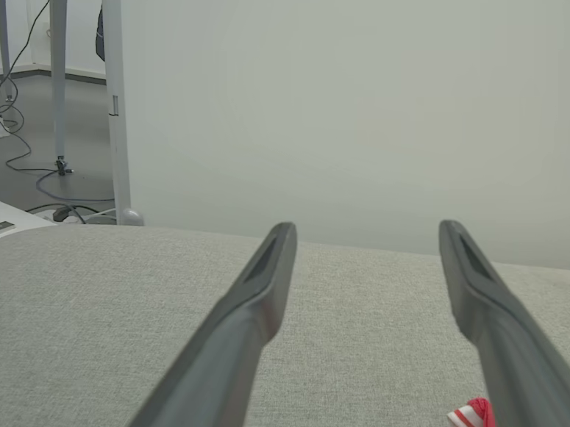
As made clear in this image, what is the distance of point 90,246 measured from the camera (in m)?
0.410

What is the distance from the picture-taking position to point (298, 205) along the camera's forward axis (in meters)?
0.601

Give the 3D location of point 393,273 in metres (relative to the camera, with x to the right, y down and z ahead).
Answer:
(0.122, 0.069, 0.396)

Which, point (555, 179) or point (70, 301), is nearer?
point (70, 301)

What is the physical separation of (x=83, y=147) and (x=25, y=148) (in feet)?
0.634

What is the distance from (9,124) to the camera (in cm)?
174.3

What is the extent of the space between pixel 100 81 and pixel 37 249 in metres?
2.669

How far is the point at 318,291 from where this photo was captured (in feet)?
1.168

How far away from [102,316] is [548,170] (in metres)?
0.643

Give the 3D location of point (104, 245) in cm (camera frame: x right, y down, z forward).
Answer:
(-18.7, 3.3, 41.4)

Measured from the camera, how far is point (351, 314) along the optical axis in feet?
1.071

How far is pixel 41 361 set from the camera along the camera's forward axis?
0.896 feet

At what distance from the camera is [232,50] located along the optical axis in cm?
50.5

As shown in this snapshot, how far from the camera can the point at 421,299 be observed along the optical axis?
353 millimetres

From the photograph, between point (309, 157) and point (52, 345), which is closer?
point (52, 345)

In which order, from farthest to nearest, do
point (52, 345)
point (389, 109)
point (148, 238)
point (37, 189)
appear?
1. point (37, 189)
2. point (389, 109)
3. point (148, 238)
4. point (52, 345)

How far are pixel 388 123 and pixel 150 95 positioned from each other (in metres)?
0.345

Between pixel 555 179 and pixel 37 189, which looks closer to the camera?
pixel 555 179

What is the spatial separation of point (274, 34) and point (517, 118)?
0.387 m

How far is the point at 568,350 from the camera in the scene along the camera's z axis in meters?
0.294

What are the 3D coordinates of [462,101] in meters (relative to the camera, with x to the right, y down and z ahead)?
(0.266, -0.172, 0.503)

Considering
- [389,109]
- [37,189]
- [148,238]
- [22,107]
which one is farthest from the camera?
[22,107]

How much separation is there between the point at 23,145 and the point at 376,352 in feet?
5.691
